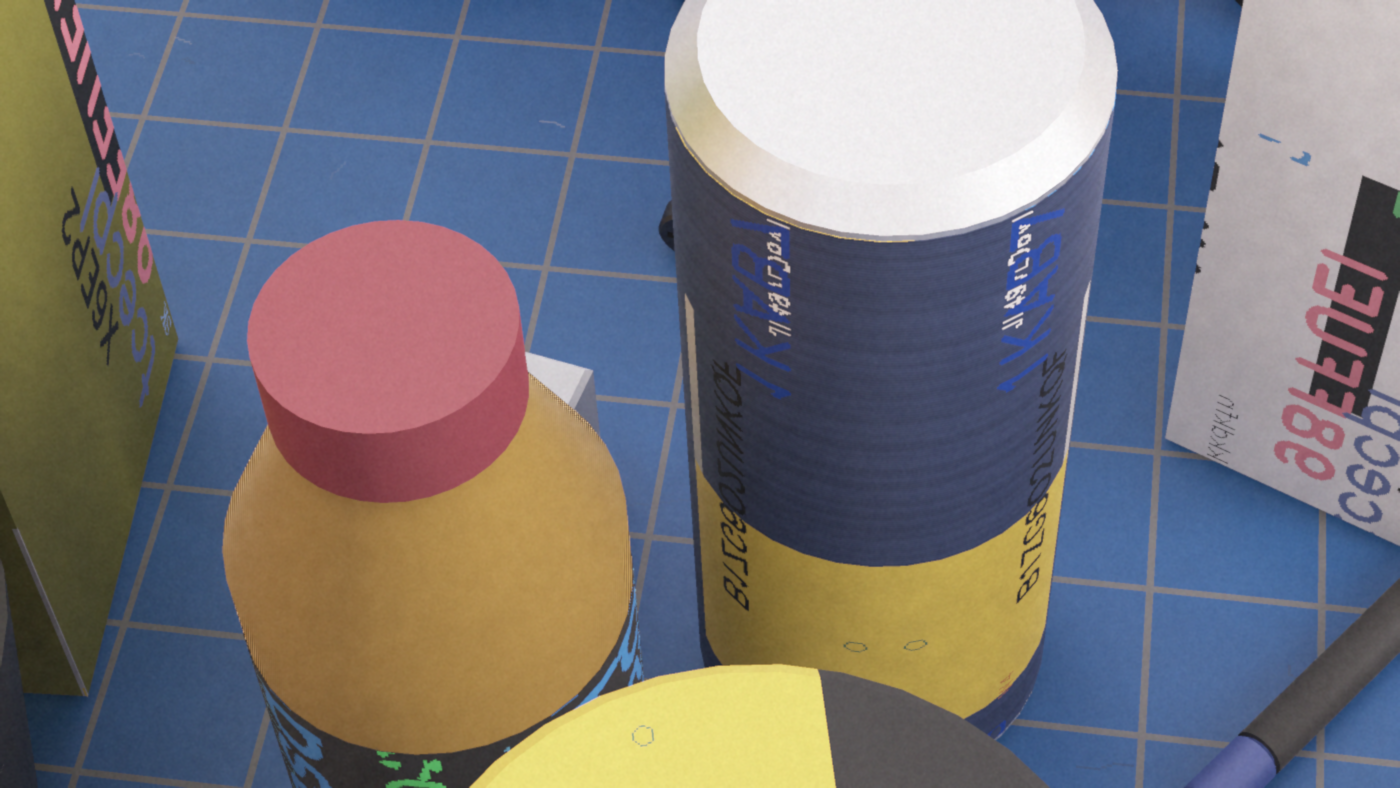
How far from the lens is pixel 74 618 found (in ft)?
1.334

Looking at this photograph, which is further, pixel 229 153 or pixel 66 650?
pixel 229 153

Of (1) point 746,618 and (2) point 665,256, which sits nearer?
(1) point 746,618

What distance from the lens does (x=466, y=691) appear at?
0.311m

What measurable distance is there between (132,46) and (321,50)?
0.036 meters

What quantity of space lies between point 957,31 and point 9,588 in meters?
0.170

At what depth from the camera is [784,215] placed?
30.0 centimetres

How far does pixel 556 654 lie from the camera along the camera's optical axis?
12.39 inches

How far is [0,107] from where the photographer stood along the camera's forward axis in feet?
1.193

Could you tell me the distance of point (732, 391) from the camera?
0.334 m

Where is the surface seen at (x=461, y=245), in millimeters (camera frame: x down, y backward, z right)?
(-17, -300, -27)

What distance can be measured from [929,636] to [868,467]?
42 millimetres

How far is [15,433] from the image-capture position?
1.233 feet

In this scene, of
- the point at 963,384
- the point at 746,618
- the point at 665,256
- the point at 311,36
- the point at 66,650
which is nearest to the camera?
the point at 963,384

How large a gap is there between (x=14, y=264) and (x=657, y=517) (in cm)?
11.4

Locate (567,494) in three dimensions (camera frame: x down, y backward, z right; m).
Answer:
(0.012, -0.312, -0.015)

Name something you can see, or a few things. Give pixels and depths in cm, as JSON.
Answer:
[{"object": "can", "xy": [884, 327], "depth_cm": 31.0}]

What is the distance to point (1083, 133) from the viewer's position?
0.996 ft
